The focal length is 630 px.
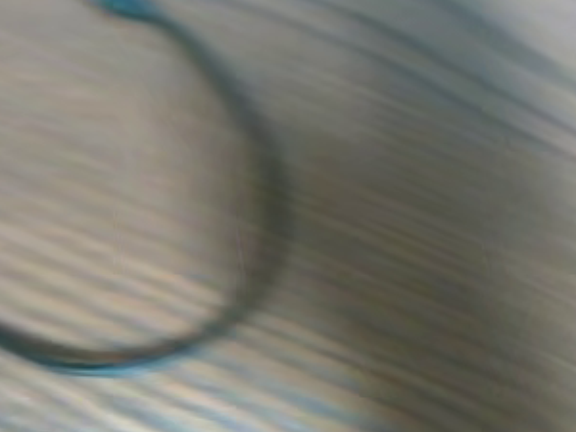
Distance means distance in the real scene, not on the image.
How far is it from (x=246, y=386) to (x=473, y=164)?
0.132 meters

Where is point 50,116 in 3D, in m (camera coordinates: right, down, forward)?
(-0.095, -0.040, 0.269)

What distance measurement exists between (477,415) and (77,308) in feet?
0.524

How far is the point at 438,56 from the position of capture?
27.7 cm

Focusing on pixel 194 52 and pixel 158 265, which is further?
pixel 194 52

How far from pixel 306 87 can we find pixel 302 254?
0.073m

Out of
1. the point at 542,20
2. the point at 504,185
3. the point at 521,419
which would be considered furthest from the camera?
the point at 542,20

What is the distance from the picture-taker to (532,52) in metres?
0.278

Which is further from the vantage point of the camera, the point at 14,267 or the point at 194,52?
the point at 194,52

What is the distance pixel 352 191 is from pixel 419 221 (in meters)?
0.031

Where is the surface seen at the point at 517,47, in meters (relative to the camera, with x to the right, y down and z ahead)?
(0.105, -0.077, 0.278)

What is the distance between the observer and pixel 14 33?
0.279m

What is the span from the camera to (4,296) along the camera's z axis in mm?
248

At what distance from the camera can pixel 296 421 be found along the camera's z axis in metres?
0.235

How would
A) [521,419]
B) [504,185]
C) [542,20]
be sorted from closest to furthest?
[521,419], [504,185], [542,20]

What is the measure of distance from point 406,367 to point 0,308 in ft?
0.512

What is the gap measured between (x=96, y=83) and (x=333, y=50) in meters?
0.100

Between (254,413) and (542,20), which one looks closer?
(254,413)

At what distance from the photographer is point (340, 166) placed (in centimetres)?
26.3

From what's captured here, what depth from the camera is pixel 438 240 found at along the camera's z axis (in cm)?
25.4

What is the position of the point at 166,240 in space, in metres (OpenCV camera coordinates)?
(-0.047, 0.010, 0.254)

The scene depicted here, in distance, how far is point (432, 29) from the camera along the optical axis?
0.281 m

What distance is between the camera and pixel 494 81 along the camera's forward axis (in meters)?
0.274
